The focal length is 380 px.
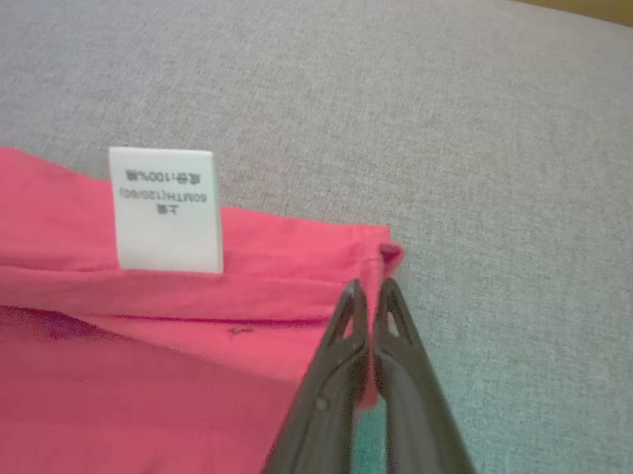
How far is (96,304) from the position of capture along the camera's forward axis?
137 millimetres

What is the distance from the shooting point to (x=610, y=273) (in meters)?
0.157

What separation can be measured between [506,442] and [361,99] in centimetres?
18.1

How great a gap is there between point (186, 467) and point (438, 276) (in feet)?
0.391

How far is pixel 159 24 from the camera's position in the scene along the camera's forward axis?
0.252 m

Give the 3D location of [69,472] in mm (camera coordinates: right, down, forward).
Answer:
(-83, 80, 131)

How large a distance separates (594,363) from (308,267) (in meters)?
0.125

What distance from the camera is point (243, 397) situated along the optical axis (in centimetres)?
13.6

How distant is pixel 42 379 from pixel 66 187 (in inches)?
3.05

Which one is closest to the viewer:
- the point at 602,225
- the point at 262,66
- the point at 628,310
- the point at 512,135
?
the point at 628,310

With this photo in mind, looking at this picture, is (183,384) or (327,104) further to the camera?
(327,104)

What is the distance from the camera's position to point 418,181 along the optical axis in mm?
184

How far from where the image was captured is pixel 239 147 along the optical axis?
19.6 centimetres

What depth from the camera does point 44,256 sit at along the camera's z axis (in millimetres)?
141

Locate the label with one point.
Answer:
[167,208]

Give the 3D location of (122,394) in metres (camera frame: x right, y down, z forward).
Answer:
(-0.069, 0.056, 0.140)

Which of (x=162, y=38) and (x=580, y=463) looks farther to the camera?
(x=162, y=38)

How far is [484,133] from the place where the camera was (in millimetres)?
200
